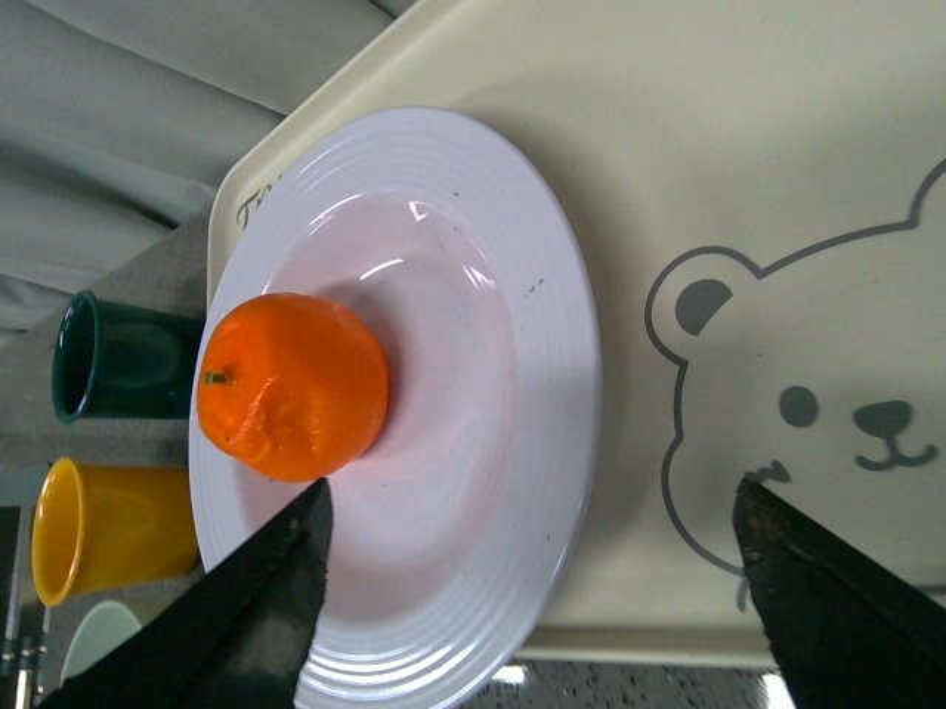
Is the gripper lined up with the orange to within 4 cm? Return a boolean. False
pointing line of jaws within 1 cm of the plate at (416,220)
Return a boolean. False
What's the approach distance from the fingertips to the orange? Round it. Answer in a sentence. That'd be 10 cm.
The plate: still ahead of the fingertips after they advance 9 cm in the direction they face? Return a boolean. True
